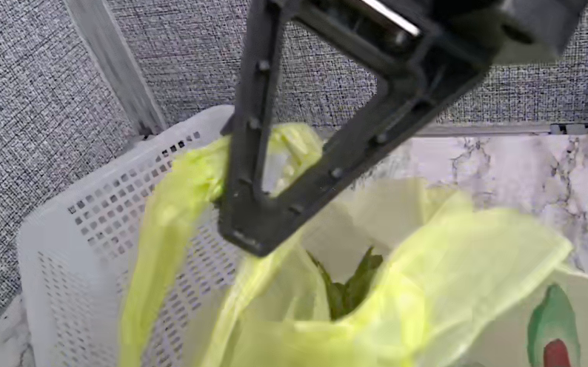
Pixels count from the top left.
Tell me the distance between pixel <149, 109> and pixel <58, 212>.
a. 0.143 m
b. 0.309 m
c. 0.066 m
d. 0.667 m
b
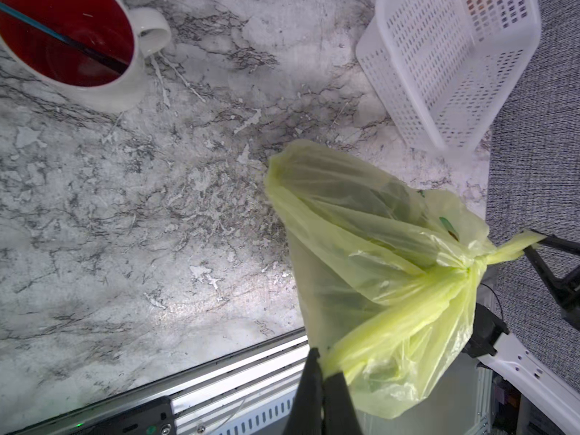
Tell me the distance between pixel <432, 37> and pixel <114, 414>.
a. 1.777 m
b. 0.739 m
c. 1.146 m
b
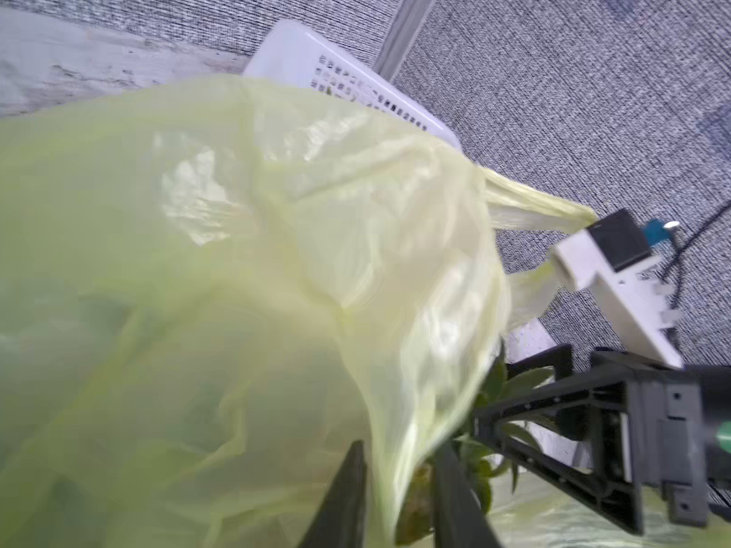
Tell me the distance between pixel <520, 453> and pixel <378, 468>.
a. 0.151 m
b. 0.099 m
b
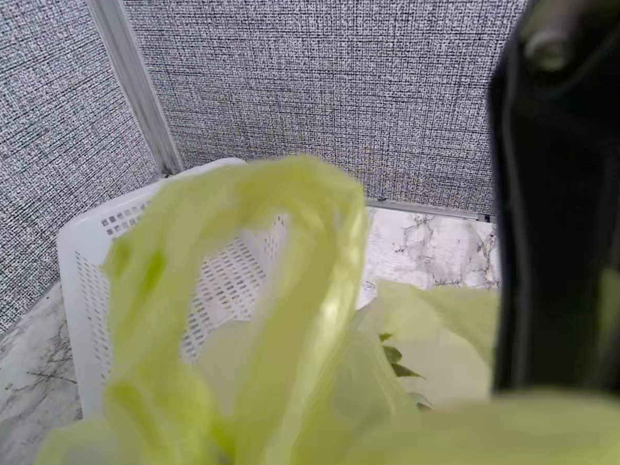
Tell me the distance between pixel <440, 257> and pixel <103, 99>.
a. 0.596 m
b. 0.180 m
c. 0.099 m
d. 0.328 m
a
